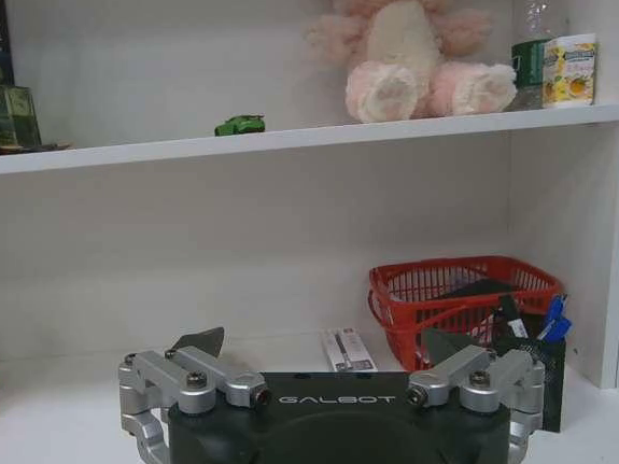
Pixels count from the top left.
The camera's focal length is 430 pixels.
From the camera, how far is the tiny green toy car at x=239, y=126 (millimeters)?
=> It's 502 mm away.
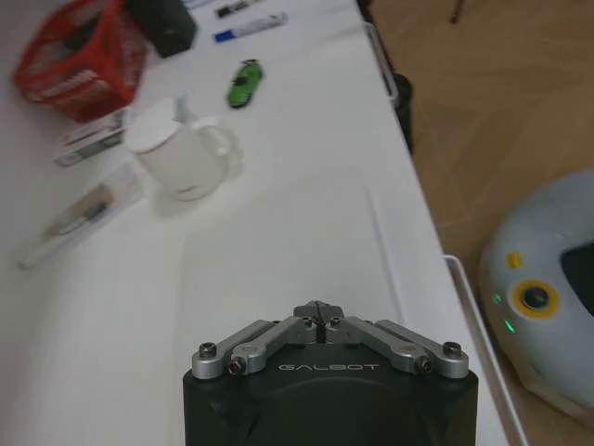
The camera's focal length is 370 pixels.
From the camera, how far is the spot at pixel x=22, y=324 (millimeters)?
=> It's 457 mm away.
